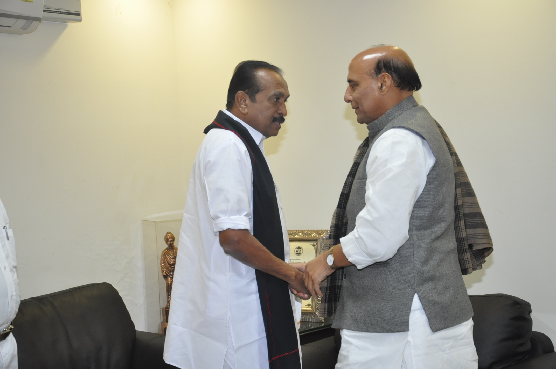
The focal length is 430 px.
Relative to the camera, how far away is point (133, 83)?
10.2 feet

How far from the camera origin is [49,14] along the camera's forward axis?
2.56m

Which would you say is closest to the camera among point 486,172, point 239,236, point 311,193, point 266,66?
point 239,236

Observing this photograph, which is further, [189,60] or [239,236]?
[189,60]

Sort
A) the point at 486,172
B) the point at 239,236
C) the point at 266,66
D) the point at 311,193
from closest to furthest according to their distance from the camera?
the point at 239,236, the point at 266,66, the point at 486,172, the point at 311,193

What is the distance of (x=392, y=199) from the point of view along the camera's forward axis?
1.30 m

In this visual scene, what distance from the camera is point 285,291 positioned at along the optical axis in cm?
160

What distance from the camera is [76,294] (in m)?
2.17

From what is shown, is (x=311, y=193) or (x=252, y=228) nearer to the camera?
(x=252, y=228)

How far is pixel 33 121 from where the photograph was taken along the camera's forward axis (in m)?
2.50

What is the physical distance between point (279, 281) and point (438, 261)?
1.85 ft

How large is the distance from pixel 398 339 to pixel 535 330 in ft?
4.45

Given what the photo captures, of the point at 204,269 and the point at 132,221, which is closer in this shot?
the point at 204,269

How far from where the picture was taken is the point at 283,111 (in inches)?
73.7

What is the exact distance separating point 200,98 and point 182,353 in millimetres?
2281

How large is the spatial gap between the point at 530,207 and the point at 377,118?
1.19 meters

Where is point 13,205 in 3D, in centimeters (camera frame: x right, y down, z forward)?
(-148, 12, 240)

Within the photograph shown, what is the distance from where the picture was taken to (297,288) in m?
1.64

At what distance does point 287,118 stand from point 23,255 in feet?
6.12

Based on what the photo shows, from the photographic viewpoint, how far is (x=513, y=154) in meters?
2.28

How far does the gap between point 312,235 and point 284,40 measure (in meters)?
1.38

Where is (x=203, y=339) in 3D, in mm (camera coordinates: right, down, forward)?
(-266, 553, 1525)

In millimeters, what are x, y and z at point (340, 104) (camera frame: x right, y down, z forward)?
(415, -534, 2834)
